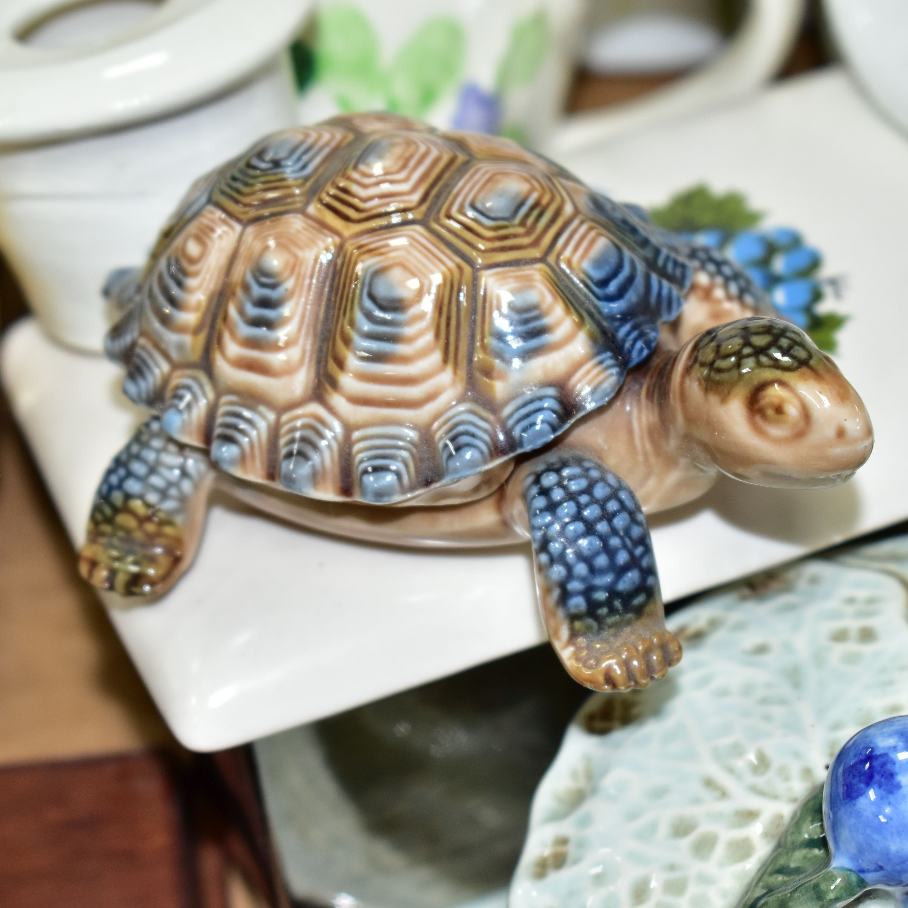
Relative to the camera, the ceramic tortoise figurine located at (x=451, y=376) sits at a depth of 33.2cm.
